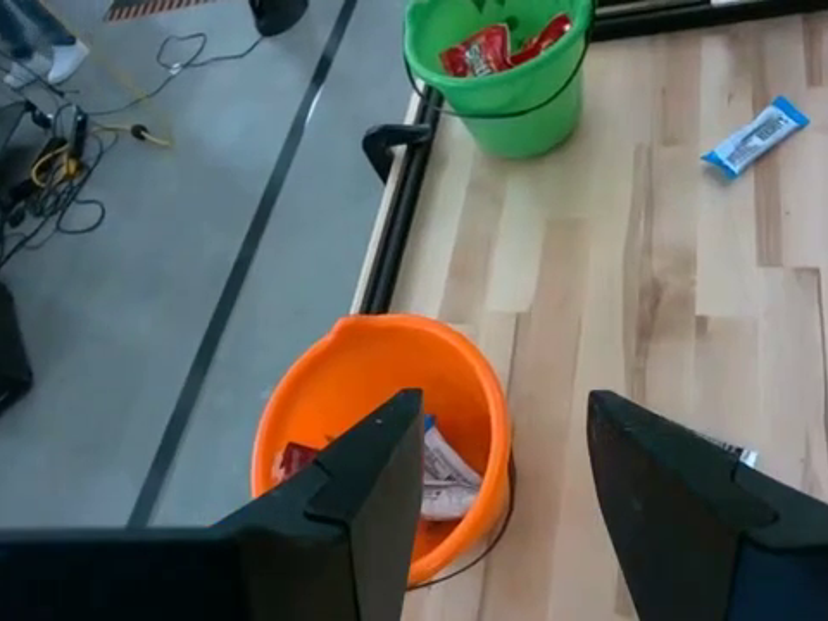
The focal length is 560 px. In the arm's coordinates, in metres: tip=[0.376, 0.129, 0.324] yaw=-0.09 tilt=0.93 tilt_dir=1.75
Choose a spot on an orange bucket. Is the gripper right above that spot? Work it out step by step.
Orange bucket: at (314, 430)
Spot straight below the gripper: (636, 575)
Offset right in the image ≈ -0.201 m
Offset up in the image ≈ 0.093 m
Image right, in the arm's axes = (cos(yaw), sin(yaw)) = (cos(-0.09), sin(-0.09)) = (0.996, -0.090)
Image up, in the arm's axes = (-sin(yaw), cos(yaw)) = (0.090, 0.996)
Move = offset right × image right + offset up × image up = -0.201 × (0.996, -0.090) + 0.093 × (0.090, 0.996) = (-0.192, 0.111) m
Target = tip + move = (0.376, 0.129) + (-0.192, 0.111) = (0.184, 0.240) m
Distance to move = √((-0.192)² + 0.111²) = 0.222 m
Lined up (within 0.02 m)? 0.222 ≥ 0.02, so no
